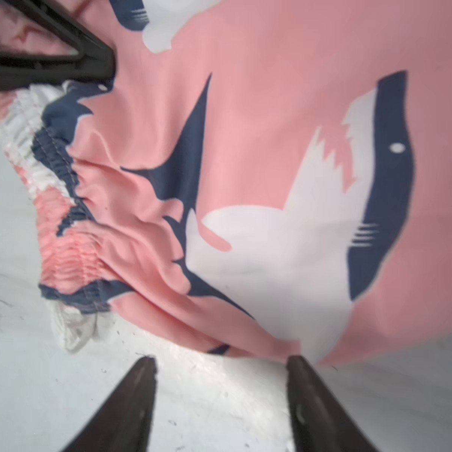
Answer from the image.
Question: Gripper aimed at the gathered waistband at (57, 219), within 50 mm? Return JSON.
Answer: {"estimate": false}

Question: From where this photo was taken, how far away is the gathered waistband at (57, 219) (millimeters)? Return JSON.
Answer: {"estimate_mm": 133}

